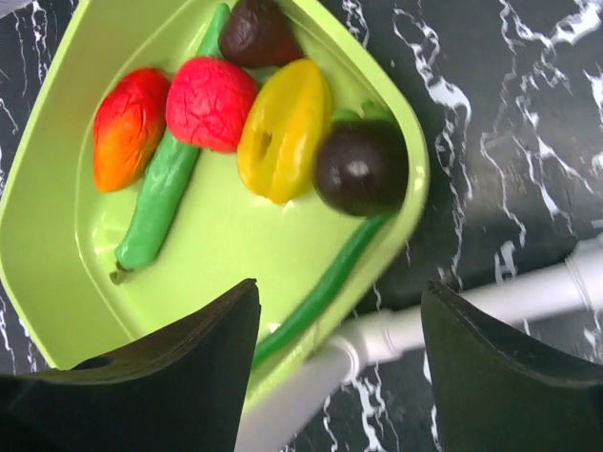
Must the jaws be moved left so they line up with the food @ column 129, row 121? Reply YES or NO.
YES
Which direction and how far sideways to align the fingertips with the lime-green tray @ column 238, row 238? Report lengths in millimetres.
85 mm to the left
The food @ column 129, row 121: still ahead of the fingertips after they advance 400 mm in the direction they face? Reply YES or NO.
NO
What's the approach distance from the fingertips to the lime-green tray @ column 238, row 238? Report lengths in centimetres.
13.9 cm
